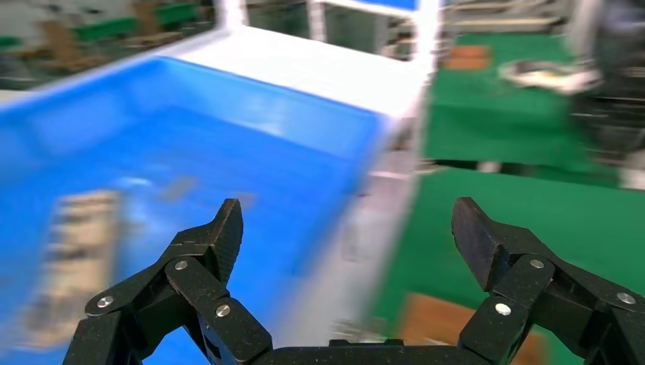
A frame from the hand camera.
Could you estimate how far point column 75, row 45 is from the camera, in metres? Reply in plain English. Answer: Point column 75, row 45 is at a depth of 3.199 metres.
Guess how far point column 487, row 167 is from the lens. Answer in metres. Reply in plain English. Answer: The range from the camera to point column 487, row 167 is 1.301 metres.
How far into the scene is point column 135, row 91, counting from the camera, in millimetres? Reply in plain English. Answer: The distance between the lens and point column 135, row 91 is 446 millimetres.
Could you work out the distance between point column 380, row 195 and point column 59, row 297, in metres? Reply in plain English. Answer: The actual distance between point column 380, row 195 and point column 59, row 297 is close to 0.808 metres.
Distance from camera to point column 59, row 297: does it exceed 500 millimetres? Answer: No
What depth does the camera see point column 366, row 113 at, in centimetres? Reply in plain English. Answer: Point column 366, row 113 appears at a camera distance of 38.7 centimetres.
